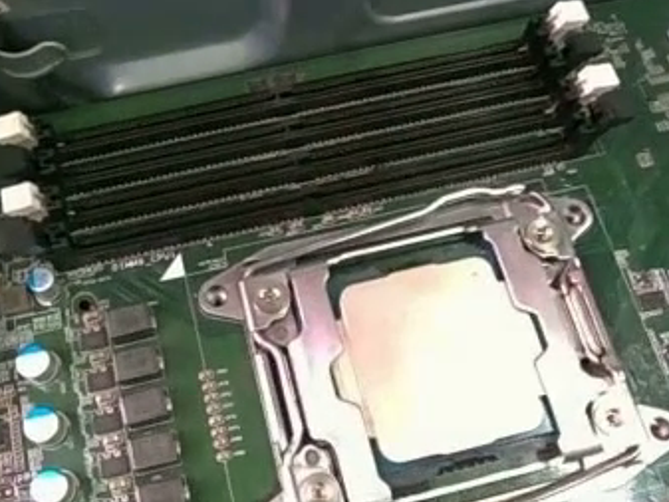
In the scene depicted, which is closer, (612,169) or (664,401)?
(664,401)

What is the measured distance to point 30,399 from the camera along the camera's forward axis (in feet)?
0.592

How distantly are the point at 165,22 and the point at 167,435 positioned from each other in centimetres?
10.2

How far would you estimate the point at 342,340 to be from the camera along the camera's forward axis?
0.610ft

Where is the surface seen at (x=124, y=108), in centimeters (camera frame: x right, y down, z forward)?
(-5.7, -3.9, 21.1)

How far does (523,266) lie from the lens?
7.70 inches

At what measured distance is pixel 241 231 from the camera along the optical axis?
0.201 m

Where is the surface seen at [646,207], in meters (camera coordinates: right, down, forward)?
(0.081, -0.011, 0.212)

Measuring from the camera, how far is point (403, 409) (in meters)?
0.180

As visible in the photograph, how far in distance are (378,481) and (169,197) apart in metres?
0.086

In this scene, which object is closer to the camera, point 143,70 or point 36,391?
point 36,391

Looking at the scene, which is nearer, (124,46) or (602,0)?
(124,46)

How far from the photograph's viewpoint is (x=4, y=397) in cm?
18.0

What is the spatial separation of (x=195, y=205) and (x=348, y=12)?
0.214ft

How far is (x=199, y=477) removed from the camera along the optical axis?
0.178 metres

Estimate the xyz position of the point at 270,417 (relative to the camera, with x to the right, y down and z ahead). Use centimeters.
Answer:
(-1.5, 3.8, 18.1)

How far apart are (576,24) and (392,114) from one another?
2.11 inches

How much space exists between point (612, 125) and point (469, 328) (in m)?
0.064

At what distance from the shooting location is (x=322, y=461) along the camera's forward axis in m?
0.178

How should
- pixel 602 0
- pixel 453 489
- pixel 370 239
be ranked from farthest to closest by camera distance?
1. pixel 602 0
2. pixel 370 239
3. pixel 453 489

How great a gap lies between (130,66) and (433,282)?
9.9 centimetres

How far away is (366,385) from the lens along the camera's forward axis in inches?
7.14

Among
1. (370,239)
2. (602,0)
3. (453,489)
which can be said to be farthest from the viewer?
(602,0)
